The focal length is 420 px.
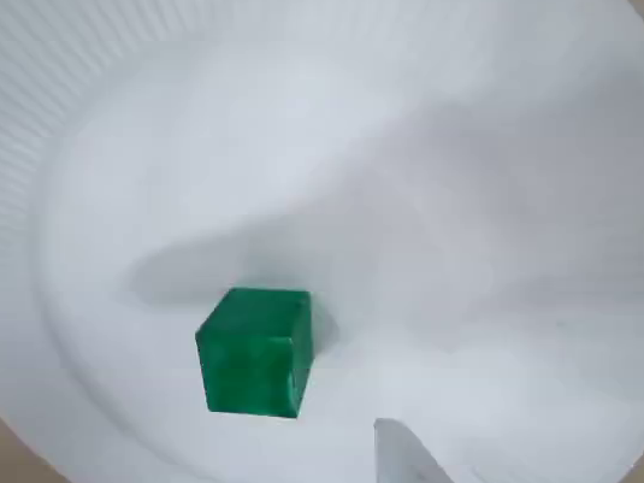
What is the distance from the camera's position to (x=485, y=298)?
0.101 meters

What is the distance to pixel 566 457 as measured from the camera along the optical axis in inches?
4.26

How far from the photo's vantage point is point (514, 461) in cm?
11.1

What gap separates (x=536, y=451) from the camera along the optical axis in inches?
4.32

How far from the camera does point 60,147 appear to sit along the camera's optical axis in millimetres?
93

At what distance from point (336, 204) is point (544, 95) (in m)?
0.043

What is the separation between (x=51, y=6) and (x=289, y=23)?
4.8 cm

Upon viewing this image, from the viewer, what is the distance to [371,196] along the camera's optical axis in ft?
0.312

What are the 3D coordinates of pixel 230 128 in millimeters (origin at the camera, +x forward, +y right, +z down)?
(92, -20, -25)

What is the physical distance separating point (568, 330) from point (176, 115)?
100mm

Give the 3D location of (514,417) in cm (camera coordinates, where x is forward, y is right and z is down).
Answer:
(10.9, 4.9, 4.5)

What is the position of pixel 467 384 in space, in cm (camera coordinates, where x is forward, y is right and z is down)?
(10.8, 3.7, 3.6)

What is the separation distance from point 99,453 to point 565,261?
5.44 inches

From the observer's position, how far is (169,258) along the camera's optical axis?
0.103m

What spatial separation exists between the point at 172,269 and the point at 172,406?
0.147 feet

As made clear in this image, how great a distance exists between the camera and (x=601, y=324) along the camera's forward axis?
3.89 inches

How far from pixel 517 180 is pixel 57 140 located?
10.1 centimetres

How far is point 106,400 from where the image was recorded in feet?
0.382
